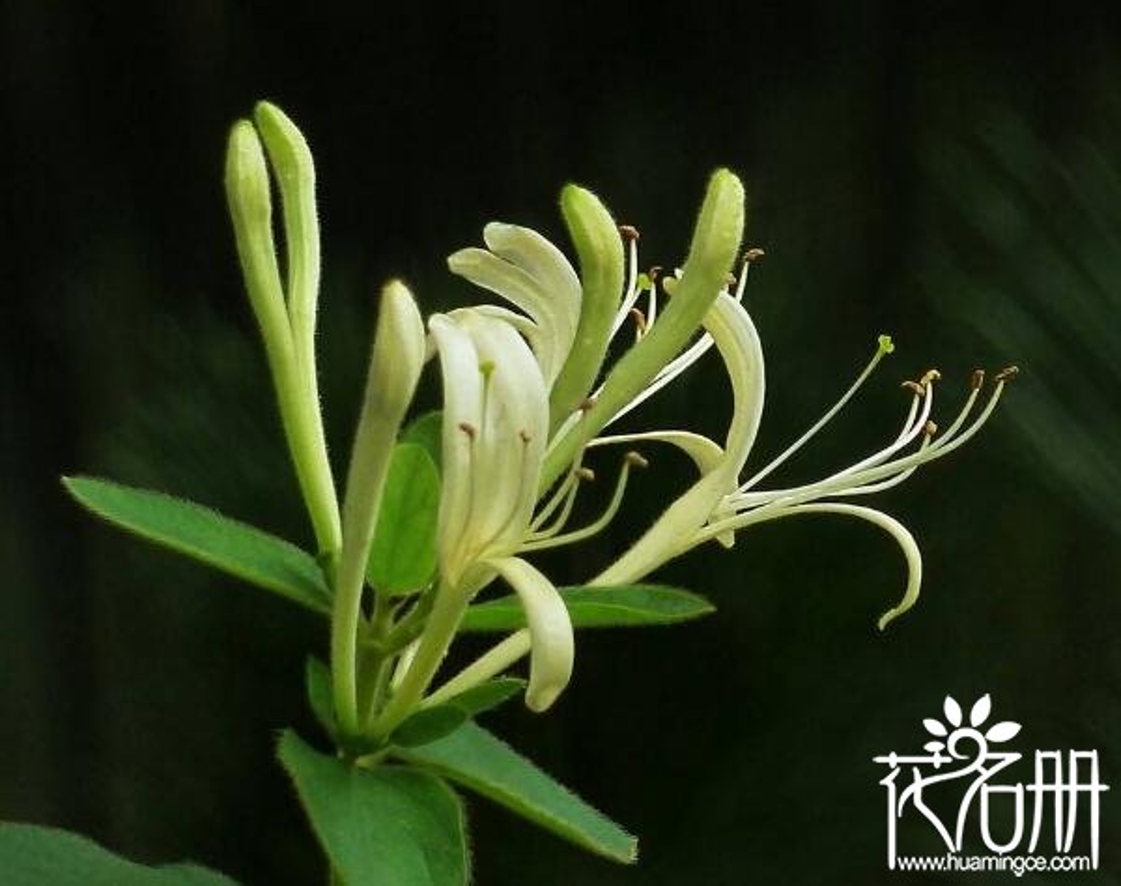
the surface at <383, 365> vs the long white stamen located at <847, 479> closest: surface at <383, 365>
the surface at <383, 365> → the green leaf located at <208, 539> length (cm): 2.6
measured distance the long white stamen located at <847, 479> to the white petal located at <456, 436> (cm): 5.5
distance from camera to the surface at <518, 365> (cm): 21.6
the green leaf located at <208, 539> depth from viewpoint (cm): 22.7
